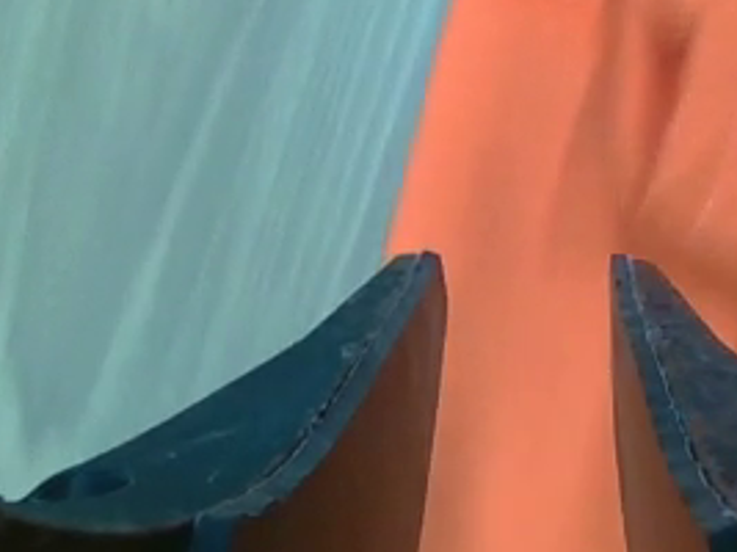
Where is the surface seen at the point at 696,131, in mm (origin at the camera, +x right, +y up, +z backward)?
(70, 31, -222)

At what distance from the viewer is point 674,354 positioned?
0.101m

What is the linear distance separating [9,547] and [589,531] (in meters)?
0.198

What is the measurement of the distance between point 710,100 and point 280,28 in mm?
99

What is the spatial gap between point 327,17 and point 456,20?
1.26 inches

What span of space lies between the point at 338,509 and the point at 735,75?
0.548 ft

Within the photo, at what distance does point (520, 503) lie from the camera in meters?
0.231

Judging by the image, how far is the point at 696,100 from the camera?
0.222 m

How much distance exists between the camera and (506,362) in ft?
0.758

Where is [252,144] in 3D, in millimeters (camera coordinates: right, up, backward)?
(-25, 30, -250)

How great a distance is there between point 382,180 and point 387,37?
3.3cm

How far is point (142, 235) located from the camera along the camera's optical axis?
254 mm

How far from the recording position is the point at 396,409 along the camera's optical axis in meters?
0.117

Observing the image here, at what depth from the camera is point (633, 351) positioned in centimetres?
10.4

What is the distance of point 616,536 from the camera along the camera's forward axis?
229mm

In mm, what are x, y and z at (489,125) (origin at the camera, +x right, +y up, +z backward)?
(26, 32, -231)

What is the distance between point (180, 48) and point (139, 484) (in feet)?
0.624

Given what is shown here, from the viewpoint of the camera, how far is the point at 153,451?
0.087 metres
